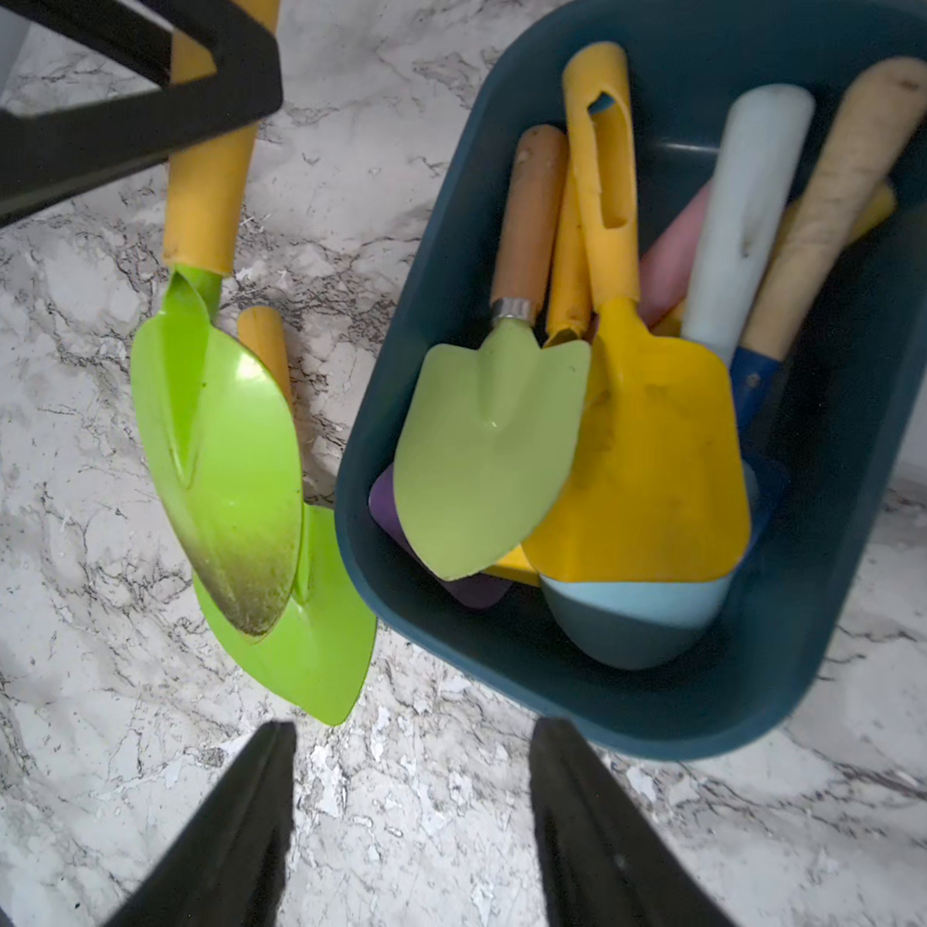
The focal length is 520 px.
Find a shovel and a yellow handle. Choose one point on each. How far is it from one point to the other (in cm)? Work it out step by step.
Shovel: at (218, 432), depth: about 15.8 cm
Yellow handle: at (599, 98), depth: about 21.1 cm
Gap across the image: about 18.8 cm
Depth gap = 21.1 - 15.8 = 5.3 cm
Straight-line distance = sqrt(gap across the image^2 + depth gap^2) = sqrt(18.8^2 + 5.3^2) = 19.5 cm
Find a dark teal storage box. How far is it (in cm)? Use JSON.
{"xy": [686, 709], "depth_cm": 17.1}
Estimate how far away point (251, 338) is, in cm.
28.6
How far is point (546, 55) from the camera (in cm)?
21.3
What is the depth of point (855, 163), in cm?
16.7
